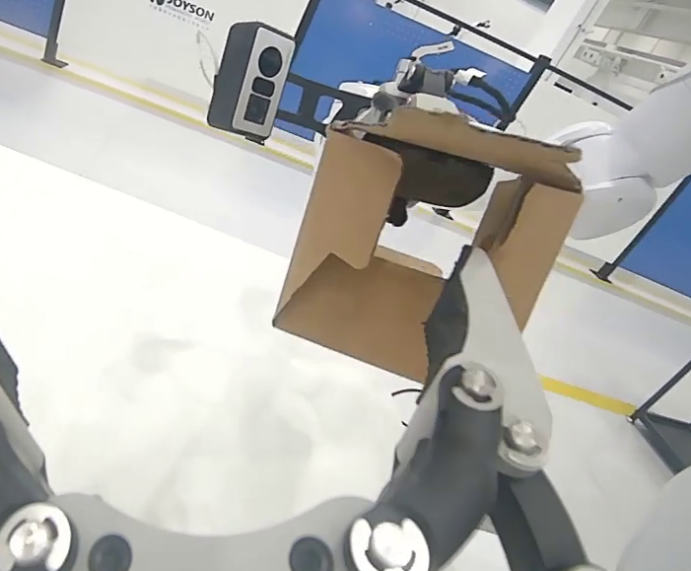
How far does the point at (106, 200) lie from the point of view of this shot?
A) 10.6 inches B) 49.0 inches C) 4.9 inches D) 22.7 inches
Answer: D
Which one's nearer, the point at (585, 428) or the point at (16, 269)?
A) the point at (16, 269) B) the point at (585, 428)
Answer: A
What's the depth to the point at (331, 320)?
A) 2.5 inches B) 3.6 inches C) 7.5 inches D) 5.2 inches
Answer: C
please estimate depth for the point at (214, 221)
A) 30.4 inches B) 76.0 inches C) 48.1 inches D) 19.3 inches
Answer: B
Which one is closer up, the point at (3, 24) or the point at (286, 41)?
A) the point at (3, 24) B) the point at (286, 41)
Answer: B
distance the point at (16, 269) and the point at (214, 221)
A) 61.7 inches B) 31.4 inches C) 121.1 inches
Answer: A
